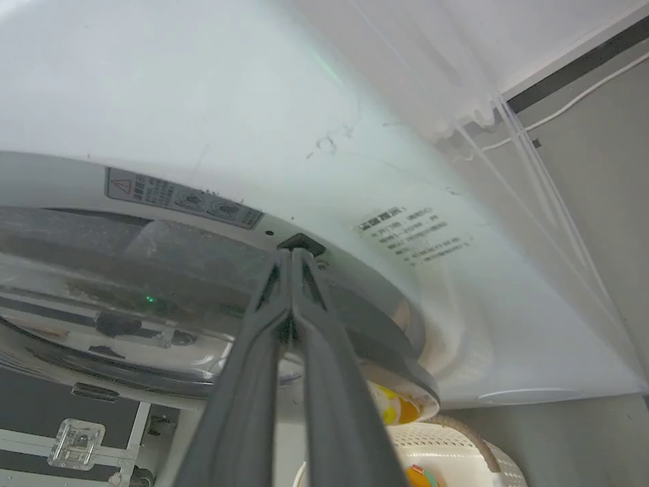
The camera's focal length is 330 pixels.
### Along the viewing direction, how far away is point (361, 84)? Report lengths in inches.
Its depth is about 3.9 in.

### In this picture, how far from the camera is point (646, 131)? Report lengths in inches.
Roughly 21.5 in from the viewpoint.

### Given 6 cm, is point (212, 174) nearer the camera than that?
No

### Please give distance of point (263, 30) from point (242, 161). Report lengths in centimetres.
The distance is about 4.5 cm.

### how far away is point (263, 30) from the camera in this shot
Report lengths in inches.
The depth is 3.2 in.

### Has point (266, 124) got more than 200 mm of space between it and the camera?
No

